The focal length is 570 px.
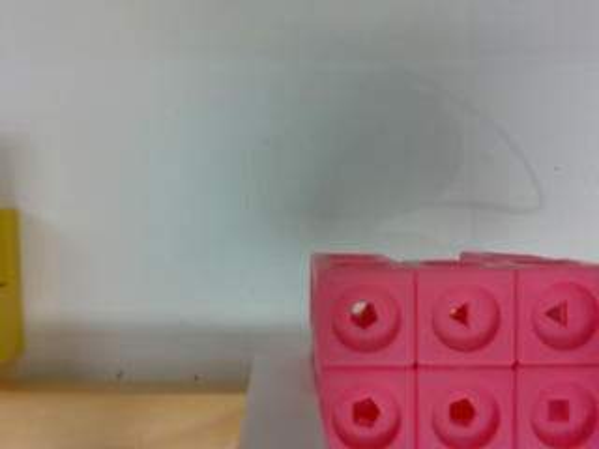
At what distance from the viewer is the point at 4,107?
0.193m

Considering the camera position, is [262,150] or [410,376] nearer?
[410,376]

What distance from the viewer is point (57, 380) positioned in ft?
0.651

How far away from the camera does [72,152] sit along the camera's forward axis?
0.637 ft

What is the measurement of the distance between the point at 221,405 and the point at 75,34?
0.426 ft

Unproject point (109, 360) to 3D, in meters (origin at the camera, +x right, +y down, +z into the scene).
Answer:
(-0.066, 0.047, 0.199)

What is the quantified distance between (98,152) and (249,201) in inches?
2.10

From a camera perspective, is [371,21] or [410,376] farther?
[371,21]

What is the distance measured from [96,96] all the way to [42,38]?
0.026 meters

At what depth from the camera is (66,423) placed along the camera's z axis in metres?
0.181

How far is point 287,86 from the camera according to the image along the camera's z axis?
19.4cm

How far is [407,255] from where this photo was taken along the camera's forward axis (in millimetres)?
198

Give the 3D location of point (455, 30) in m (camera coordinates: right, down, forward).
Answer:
(0.052, -0.065, 0.194)

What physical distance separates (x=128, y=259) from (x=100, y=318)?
2.3cm

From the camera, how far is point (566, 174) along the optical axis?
0.648 feet

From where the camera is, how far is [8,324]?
188mm

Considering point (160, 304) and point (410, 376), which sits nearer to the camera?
point (410, 376)

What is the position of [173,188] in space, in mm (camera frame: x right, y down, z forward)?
(-43, -12, 196)

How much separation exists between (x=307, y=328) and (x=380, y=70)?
3.61 inches

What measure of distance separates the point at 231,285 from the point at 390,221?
59 millimetres

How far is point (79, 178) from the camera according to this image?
0.195m
